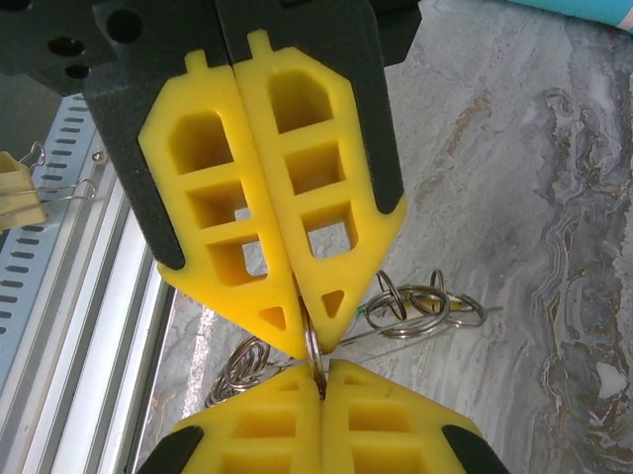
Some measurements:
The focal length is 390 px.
**Question:** Estimate the real-world distance between pixel (66, 237) and pixel (105, 99).
**Answer:** About 10.5 inches

**Question:** Estimate the real-world distance between pixel (447, 143) and pixel (426, 161).
**Answer:** About 0.9 inches

**Question:** Estimate the real-world distance between pixel (342, 434) and pixel (401, 40).
**Answer:** About 4.1 inches

**Question:** Which is the far one, pixel (342, 434) or pixel (66, 237)?
**Answer:** Pixel (66, 237)

**Question:** Work out how far pixel (267, 176) is from the camera's viewpoint.
**Answer:** About 2.9 inches

